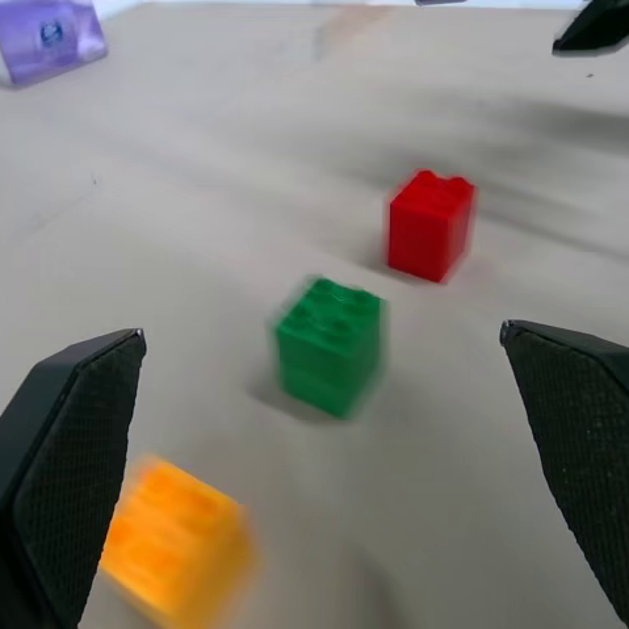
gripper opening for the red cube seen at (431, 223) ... 4.1 centimetres
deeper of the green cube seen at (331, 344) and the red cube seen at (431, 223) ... The red cube
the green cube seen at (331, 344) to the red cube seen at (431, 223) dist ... 8.7 centimetres
